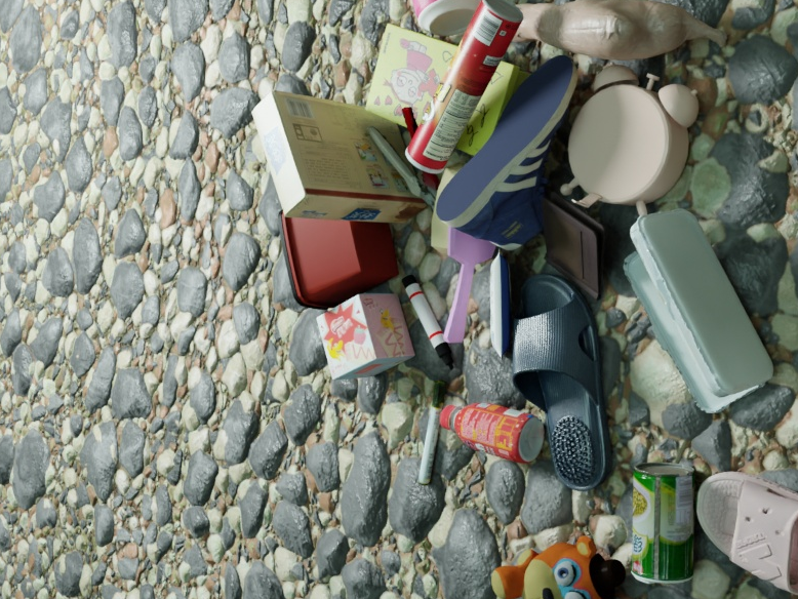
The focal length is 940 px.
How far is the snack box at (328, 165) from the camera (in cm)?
122.7
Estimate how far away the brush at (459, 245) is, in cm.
118.1
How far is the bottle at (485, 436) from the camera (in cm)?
117.8
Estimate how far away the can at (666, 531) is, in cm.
102.6
